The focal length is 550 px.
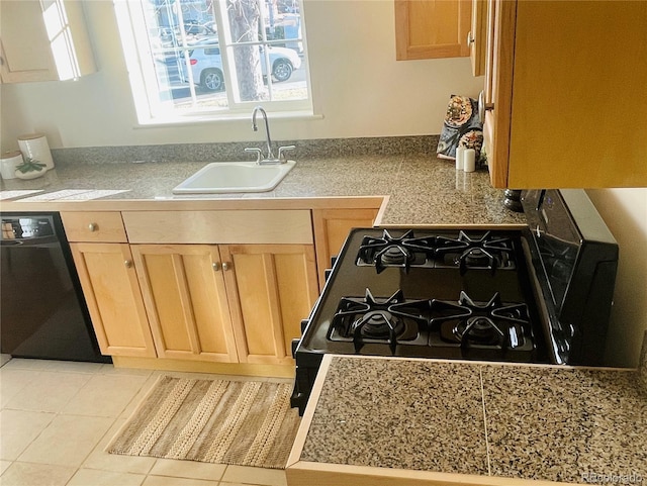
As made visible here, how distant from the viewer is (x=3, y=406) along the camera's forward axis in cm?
270

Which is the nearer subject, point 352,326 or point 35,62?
point 352,326

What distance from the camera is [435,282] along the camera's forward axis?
4.71 feet

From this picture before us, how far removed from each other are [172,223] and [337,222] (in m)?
0.73

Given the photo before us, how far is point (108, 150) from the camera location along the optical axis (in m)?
3.07

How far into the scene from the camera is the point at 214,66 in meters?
2.96

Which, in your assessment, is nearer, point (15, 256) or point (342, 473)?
point (342, 473)

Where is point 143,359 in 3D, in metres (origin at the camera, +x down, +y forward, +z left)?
(0.60, 2.85, 0.93)

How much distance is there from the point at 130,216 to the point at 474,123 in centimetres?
157

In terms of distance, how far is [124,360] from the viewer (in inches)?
113

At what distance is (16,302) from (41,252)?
0.39 meters

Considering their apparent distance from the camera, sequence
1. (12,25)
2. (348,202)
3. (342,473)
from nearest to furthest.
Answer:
1. (342,473)
2. (348,202)
3. (12,25)

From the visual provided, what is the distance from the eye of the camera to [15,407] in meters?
2.68

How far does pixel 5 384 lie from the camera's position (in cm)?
287

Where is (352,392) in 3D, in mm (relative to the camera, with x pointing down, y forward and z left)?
(278, 1028, -53)

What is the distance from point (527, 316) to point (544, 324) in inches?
1.8

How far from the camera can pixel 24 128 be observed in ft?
10.2

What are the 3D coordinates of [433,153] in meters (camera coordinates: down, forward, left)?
(-0.44, 2.72, -0.54)

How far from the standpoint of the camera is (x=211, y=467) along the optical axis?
2.20m

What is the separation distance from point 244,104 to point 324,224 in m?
1.06

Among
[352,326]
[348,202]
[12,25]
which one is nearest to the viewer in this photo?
[352,326]

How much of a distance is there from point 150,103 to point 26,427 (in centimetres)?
174

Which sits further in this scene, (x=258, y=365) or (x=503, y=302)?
(x=258, y=365)
